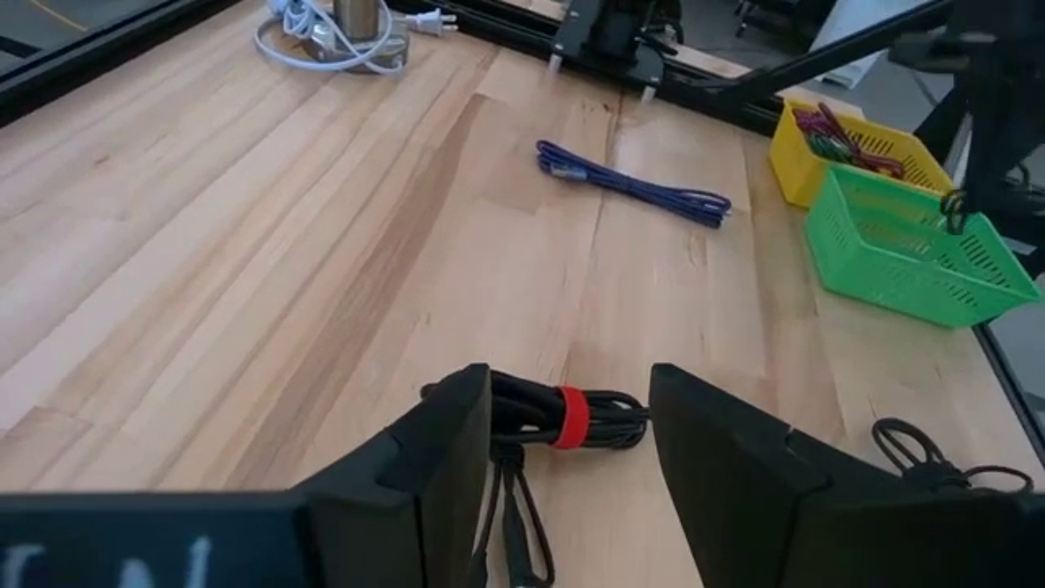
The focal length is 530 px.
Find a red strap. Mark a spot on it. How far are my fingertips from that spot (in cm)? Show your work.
Where the fingertips would meet: pixel (575, 391), depth ≈ 11.0 cm
Red strap: pixel (578, 414), depth ≈ 25.6 cm
Ahead = object depth − fingertip depth = 25.6 − 11.0 = 14.6 cm
Right of the fingertips ≈ 1.5 cm
Down from the fingertips ≈ 3.7 cm
Distance = √(ahead² + right² + down²) = √(14.6² + 1.5² + 3.7²) = 15.1 cm
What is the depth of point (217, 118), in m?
0.388
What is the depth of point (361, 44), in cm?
47.0
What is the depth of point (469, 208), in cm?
39.0
